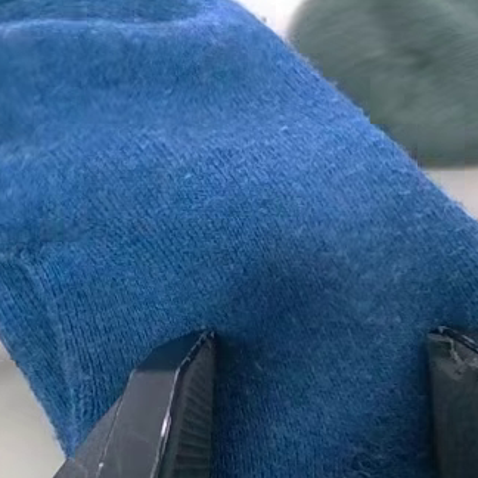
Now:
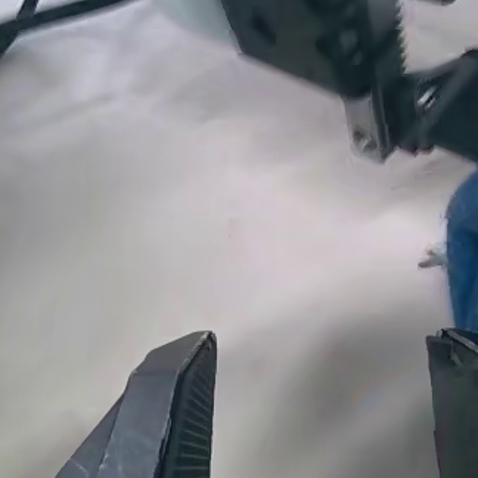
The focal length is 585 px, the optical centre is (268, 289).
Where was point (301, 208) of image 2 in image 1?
out of view
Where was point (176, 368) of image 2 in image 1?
on the gripper
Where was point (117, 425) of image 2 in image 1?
on the gripper
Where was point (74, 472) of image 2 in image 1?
on the gripper
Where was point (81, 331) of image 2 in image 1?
out of view
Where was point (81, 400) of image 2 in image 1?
out of view
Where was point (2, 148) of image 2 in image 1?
out of view
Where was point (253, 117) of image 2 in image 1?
out of view
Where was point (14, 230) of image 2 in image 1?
out of view
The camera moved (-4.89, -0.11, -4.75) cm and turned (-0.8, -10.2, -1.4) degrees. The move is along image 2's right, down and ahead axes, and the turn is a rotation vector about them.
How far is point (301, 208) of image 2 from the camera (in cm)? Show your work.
Same point in image 1: out of view, so can't triangulate
Estimated depth ≈ 17.6 cm
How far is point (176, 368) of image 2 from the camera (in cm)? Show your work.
Same point in image 1: it moves with the camera, so can't triangulate
Estimated depth ≈ 7.9 cm
